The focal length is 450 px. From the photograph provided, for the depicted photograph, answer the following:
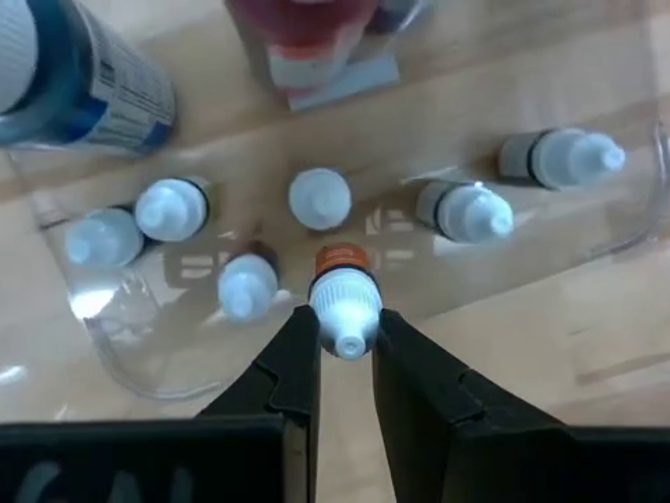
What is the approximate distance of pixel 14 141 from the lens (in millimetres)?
83

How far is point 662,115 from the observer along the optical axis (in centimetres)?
17.2

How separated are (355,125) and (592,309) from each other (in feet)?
0.392

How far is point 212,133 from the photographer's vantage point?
157mm

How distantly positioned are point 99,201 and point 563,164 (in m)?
0.151

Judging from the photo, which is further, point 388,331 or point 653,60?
point 653,60

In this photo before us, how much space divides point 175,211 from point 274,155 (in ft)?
0.170

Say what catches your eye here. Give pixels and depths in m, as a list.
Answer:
- orange collar [342, 257]: 0.118 m

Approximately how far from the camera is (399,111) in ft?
0.531

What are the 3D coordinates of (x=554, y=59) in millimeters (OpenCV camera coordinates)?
(78, -69, 164)

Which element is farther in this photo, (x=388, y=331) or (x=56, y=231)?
(x=56, y=231)

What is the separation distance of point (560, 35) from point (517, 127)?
0.113ft

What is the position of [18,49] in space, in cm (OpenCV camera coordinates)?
(-5.0, -3.2, 6.9)

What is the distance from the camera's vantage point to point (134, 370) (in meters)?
0.170

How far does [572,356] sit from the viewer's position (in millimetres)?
187

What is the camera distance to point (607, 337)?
18.7cm

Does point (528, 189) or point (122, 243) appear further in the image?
point (528, 189)

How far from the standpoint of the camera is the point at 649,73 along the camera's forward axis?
6.64 inches
